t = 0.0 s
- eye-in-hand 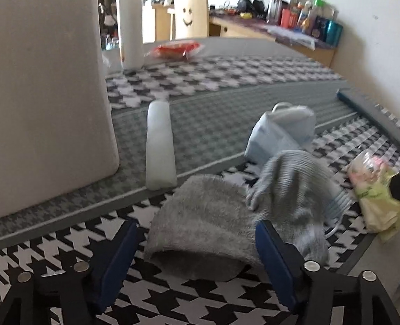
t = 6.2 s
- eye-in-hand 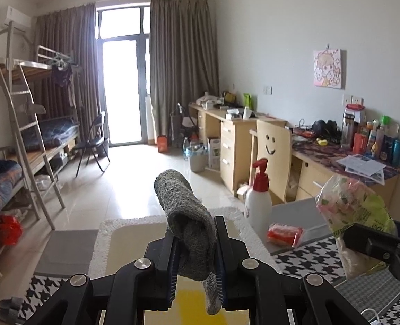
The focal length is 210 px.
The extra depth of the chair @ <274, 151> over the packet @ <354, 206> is 107 cm.
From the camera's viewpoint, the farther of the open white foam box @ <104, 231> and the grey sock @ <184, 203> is the open white foam box.
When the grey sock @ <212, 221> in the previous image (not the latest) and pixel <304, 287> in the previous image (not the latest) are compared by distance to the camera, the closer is pixel <304, 287> in the previous image (not the latest).
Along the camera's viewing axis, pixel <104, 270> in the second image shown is 16 cm out.
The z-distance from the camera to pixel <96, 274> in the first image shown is 7 cm.
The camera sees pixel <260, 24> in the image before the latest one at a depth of 87 cm.
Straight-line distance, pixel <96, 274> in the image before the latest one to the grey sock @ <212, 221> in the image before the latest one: 8 cm.
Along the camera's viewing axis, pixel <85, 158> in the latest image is 308 cm out.
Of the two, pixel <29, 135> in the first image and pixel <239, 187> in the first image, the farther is pixel <239, 187> in the first image.
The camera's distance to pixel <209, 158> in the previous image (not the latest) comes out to 18 cm.
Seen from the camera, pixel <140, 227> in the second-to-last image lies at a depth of 13 cm.
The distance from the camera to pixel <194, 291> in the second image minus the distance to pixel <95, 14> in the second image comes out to -245 cm.
